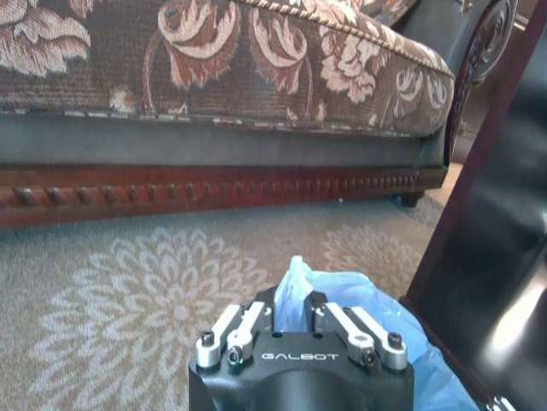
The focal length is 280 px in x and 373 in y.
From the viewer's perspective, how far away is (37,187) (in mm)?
468

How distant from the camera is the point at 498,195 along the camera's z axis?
49.6 centimetres

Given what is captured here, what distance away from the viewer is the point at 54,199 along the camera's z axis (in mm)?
485

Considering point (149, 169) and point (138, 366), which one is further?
point (149, 169)

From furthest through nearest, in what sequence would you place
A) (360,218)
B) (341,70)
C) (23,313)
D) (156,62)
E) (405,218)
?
(405,218) > (360,218) > (341,70) > (23,313) > (156,62)

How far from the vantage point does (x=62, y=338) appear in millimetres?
447

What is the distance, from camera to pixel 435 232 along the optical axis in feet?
1.93

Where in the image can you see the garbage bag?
[295,282]

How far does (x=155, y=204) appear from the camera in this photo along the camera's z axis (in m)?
0.58

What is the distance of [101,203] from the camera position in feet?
1.73

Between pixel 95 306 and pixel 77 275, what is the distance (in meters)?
0.08

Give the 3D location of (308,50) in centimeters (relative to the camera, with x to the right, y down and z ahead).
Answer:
(6.4, -24.3, 56.9)

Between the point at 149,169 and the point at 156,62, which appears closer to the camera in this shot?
the point at 156,62

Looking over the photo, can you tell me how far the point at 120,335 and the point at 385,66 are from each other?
74.0 cm

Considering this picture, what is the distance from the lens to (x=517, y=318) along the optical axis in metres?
0.48

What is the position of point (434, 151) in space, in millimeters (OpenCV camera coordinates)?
(652, -179, 1151)

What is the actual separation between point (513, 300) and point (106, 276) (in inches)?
29.85

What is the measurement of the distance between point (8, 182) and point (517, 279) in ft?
2.82
